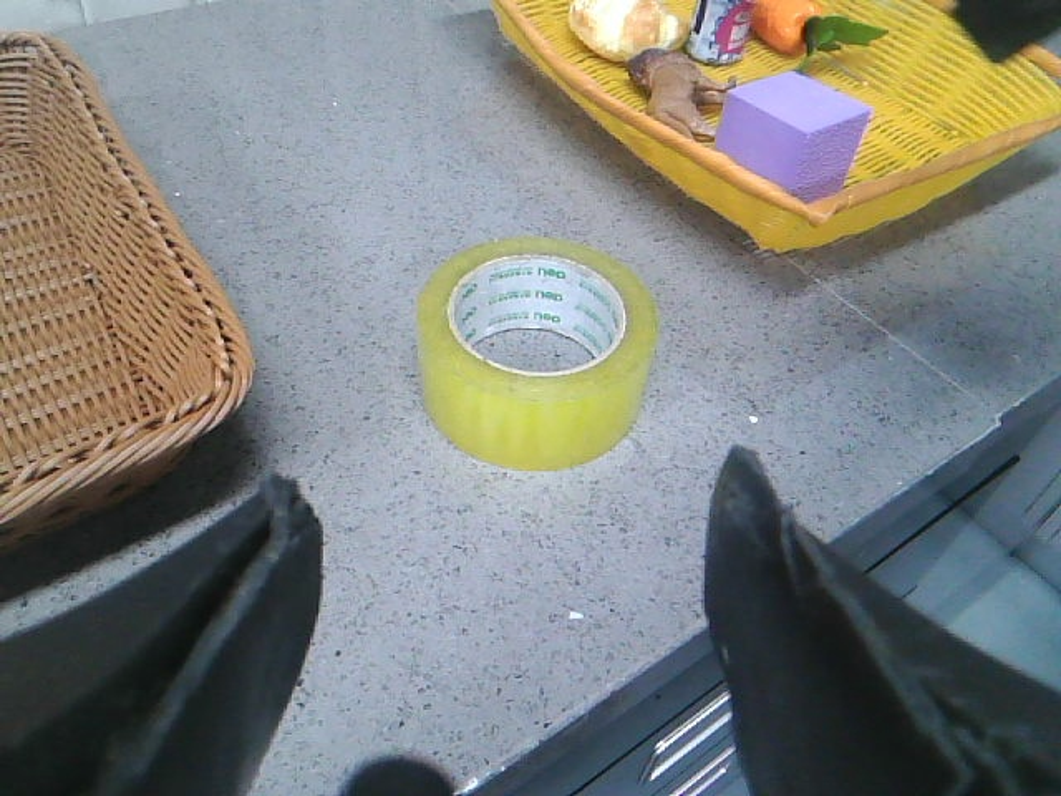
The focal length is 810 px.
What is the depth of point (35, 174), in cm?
47.4
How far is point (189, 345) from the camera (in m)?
0.339
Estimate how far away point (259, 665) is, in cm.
9.1
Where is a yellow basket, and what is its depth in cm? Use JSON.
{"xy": [955, 111], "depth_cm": 58.0}
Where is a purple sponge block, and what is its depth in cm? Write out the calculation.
Position in the image: (789, 128)
Edges: (726, 101), (852, 160)
Apparent size = sqrt((852 - 726)^2 + (160 - 101)^2) = 139 px
True size ≈ 8.3 cm
Depth = focal length * true size / apparent size = 810 * 8.3 / 139 = 48.4 cm
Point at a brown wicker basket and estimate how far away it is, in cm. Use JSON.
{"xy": [126, 360], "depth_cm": 37.9}
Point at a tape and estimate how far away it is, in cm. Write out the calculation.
Position in the image: (518, 418)
Edges: (420, 353), (652, 353)
Apparent size = 652 - 420 = 232 px
True size ≈ 10.2 cm
Depth = focal length * true size / apparent size = 810 * 10.2 / 232 = 35.6 cm
